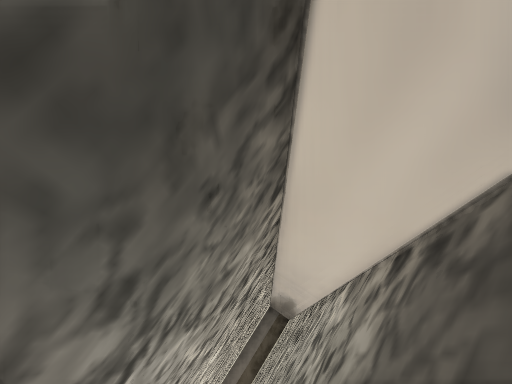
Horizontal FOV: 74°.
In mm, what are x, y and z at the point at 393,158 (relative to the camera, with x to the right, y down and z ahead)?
(83, -20, 203)

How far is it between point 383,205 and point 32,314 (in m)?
0.225

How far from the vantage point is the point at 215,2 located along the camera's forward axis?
97 millimetres

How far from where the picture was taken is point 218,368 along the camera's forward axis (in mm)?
903

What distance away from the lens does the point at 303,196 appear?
1.083 ft

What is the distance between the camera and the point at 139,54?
82 mm

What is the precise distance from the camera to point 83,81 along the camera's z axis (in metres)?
0.073

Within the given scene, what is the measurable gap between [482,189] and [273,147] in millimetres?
123

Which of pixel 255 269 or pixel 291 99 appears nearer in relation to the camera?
pixel 291 99

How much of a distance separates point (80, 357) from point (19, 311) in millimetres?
62

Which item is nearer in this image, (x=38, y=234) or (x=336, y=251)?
(x=38, y=234)

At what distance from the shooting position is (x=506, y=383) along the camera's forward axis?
0.091 m

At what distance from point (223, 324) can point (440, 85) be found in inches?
17.64

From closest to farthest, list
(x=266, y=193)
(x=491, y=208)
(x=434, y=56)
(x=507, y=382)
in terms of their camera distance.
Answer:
1. (x=507, y=382)
2. (x=434, y=56)
3. (x=491, y=208)
4. (x=266, y=193)

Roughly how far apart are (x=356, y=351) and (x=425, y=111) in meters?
0.174

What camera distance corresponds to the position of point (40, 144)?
0.072 meters

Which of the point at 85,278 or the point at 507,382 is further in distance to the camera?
the point at 85,278

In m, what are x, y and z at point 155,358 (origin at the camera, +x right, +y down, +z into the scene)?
(-0.076, 0.126, 0.255)

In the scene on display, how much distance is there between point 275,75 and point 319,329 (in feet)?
1.381

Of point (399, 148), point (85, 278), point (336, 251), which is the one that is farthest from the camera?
point (336, 251)

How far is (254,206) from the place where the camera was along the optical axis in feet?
0.893

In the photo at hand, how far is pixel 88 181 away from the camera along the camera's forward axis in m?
0.090

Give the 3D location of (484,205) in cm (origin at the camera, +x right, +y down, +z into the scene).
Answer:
(11.9, 0.7, 17.6)
